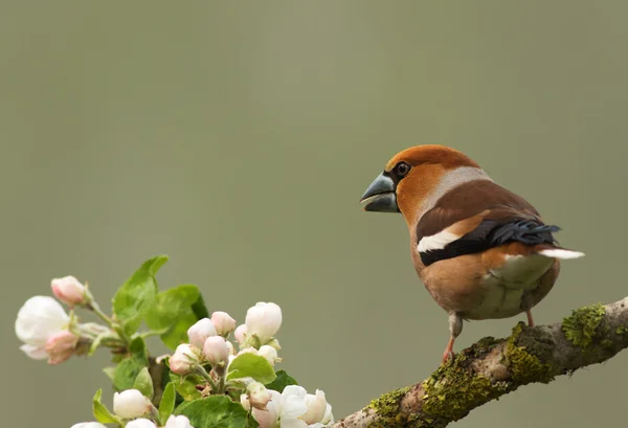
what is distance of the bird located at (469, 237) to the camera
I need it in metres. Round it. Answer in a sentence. The bird located at (469, 237) is at a depth of 0.55 metres.
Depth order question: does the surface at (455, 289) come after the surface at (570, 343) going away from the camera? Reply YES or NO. YES
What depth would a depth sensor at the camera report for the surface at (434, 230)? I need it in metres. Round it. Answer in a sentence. Looking through the camera, the surface at (434, 230) is about 0.58 metres away.
